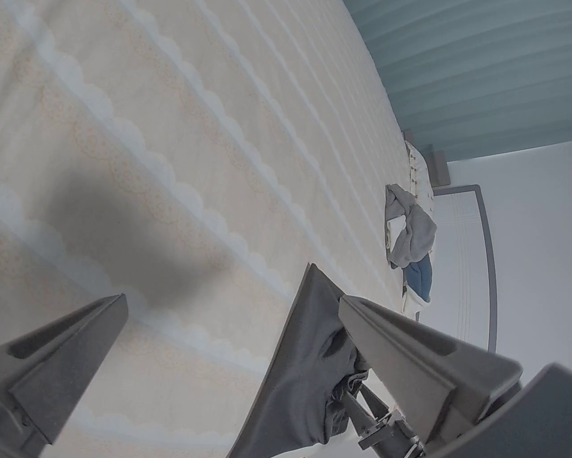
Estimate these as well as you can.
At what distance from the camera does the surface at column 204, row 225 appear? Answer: Approx. 0.158 meters
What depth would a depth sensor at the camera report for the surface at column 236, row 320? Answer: Approx. 0.183 meters
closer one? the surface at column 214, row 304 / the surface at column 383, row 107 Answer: The surface at column 214, row 304
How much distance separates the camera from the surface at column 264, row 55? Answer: Approx. 0.222 meters
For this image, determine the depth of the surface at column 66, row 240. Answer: Approx. 0.083 meters
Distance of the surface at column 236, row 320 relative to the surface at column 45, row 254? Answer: Approx. 0.144 meters
